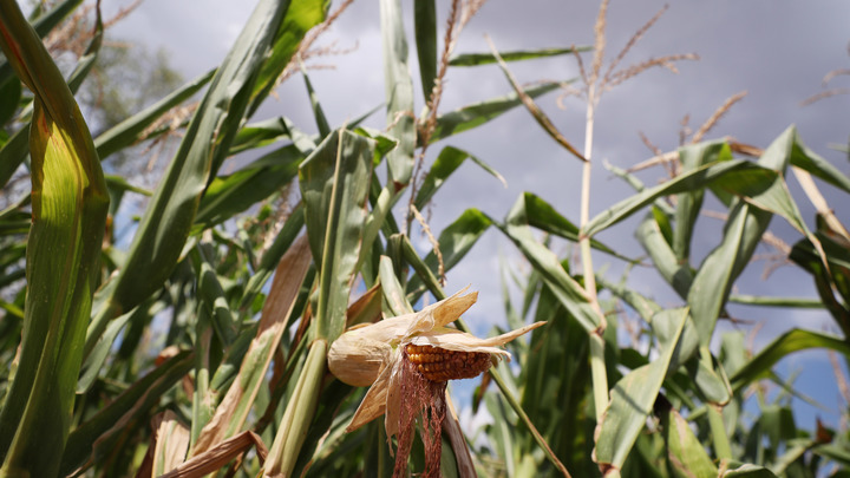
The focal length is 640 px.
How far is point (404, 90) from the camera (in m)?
0.946
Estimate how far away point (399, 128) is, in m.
0.915
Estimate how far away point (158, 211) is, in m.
0.724
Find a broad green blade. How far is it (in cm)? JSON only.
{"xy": [739, 233], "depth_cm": 106.3}
